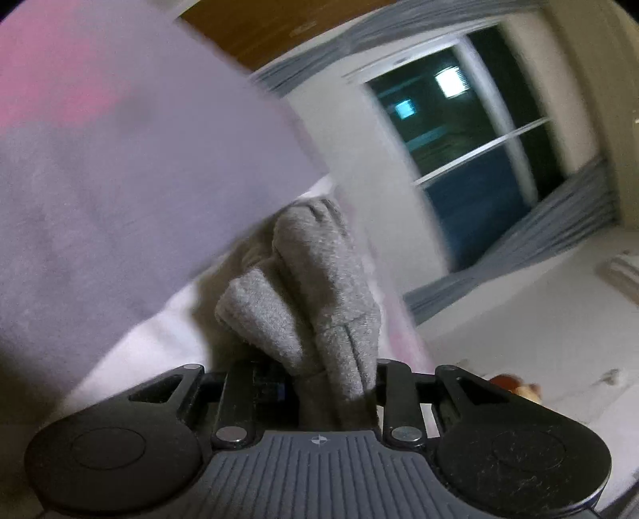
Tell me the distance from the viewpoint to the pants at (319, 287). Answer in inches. That's 4.3 inches.
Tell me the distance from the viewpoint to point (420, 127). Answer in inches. That's 66.9 inches.
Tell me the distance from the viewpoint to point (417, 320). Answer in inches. That's 81.6 inches.
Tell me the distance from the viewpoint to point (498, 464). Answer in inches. That's 1.7 inches.
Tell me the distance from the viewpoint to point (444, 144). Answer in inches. That's 68.4 inches.
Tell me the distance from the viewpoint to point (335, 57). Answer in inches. That's 55.0 inches.
